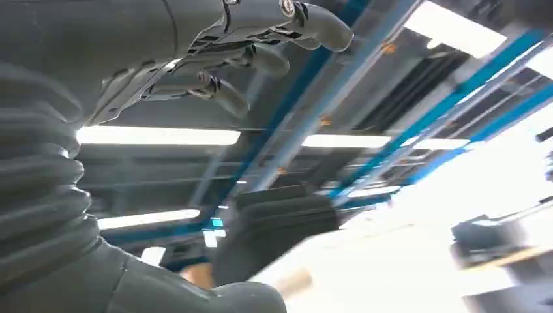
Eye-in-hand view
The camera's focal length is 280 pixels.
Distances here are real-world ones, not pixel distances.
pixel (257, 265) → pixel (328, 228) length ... 14.3 cm
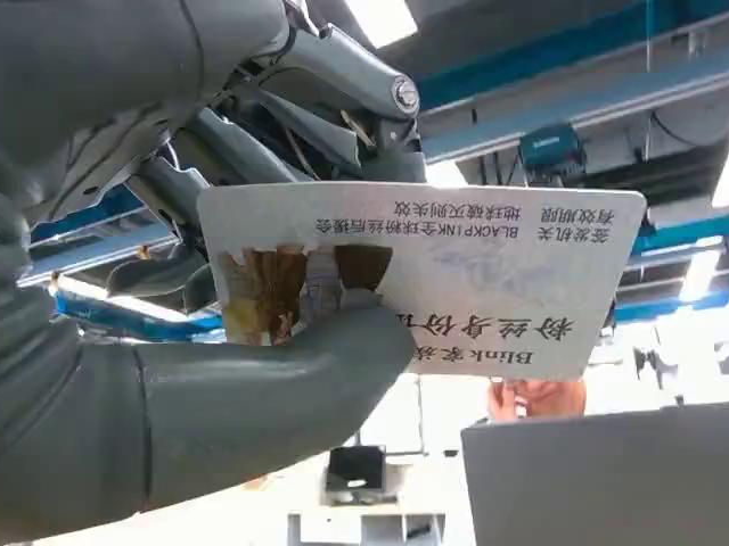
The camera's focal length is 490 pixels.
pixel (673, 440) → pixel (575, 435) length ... 5.8 cm
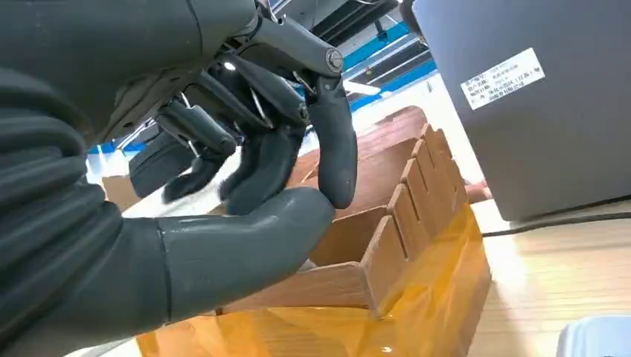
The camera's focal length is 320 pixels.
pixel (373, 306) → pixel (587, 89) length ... 29.5 cm
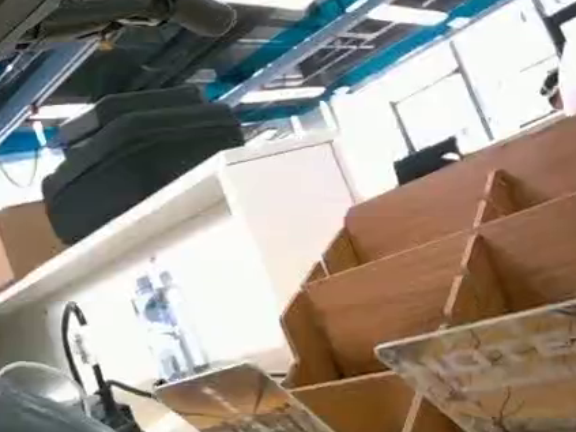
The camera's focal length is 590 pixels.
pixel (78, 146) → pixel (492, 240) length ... 68.2 cm
